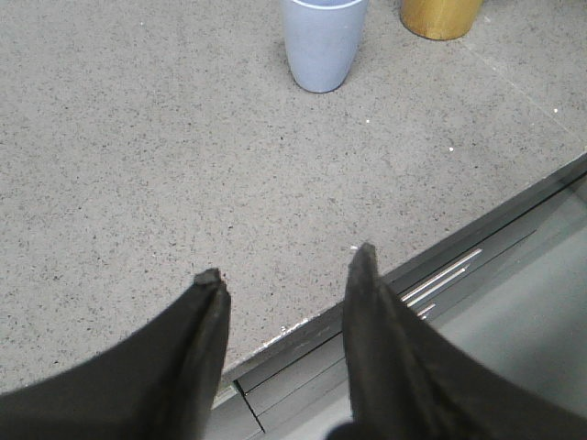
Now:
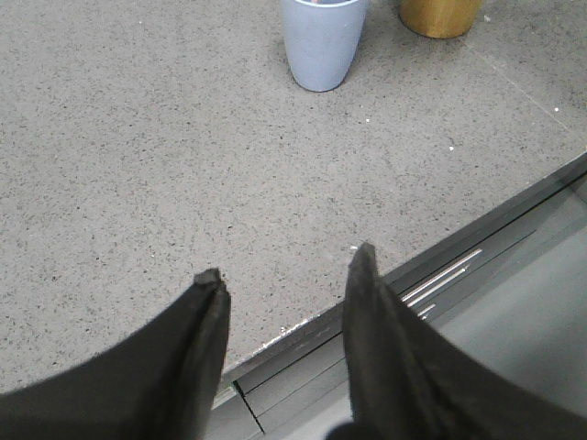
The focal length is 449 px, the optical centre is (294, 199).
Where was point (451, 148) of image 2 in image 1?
[451, 149]
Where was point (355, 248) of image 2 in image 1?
[355, 248]
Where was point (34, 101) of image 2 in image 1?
[36, 101]
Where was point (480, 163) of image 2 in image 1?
[479, 164]
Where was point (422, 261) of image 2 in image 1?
[422, 261]
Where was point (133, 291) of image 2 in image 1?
[134, 291]
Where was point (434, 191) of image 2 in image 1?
[433, 191]
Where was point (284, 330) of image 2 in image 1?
[285, 329]
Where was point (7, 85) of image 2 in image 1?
[9, 86]
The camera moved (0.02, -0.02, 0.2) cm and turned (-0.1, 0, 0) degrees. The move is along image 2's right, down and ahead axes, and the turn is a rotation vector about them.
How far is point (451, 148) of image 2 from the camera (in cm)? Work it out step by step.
In image 1: (451, 149)
Lens distortion: small
With the camera's turn undone = (451, 149) rotated by (0.1, 0, 0) degrees = (451, 148)
Disparity in x = 451 - 451 = 0 px, too small to triangulate
Depth: about 40.7 cm
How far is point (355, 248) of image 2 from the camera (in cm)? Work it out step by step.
In image 1: (355, 248)
Lens distortion: small
With the camera's turn undone = (355, 248) rotated by (0.1, 0, 0) degrees = (355, 247)
Disparity in y = 247 - 248 = -1 px, too small to triangulate
Depth: about 35.7 cm
